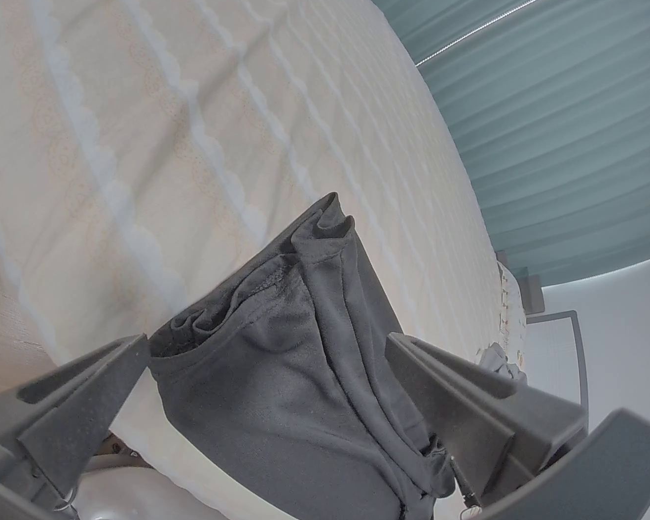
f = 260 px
Which of the two, the surface at [36, 273] or the surface at [279, 256], is further from the camera?
surface at [279, 256]
Calculate the distance from the surface at [256, 269] to the surface at [188, 229]. (in cm) Leave out the unit.
5.3
Check if the surface at [71, 275] is closer to camera than the surface at [256, 269].
yes
